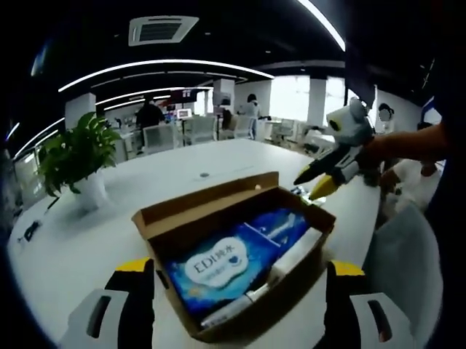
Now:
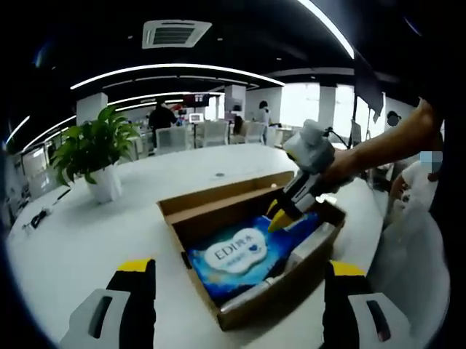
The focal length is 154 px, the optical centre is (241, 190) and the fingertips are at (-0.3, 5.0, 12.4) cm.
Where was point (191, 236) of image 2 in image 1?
[169, 249]
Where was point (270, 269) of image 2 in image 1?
[251, 282]
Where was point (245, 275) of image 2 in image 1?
[225, 288]
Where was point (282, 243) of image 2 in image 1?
[265, 253]
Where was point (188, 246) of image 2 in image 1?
[167, 259]
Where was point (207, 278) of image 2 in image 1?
[186, 291]
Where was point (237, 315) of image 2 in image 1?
[214, 332]
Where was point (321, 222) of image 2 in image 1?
[307, 228]
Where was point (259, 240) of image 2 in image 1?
[240, 251]
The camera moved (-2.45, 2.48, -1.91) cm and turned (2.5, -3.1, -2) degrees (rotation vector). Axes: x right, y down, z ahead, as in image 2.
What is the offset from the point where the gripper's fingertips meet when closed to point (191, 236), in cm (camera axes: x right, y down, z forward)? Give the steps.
In image 1: (169, 249)
Lens distortion: too large to triangulate
Depth ≈ 24.0 cm
Right of the camera ≈ -8.4 cm
Down from the camera ≈ 7.7 cm
Offset = (right, down, depth) - fingertips = (-8.4, 7.7, 24.0) - (-0.3, 5.0, 12.4) = (-8.1, 2.7, 11.6) cm
Between the fingers? no
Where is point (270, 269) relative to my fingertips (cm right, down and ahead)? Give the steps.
In image 1: (251, 282)
Lens distortion: too large to triangulate
Depth ≈ 21.6 cm
Right of the camera ≈ 4.6 cm
Down from the camera ≈ 12.4 cm
Offset = (right, down, depth) - fingertips = (4.6, 12.4, 21.6) - (-0.3, 5.0, 12.4) = (4.9, 7.4, 9.2) cm
Between the fingers? no
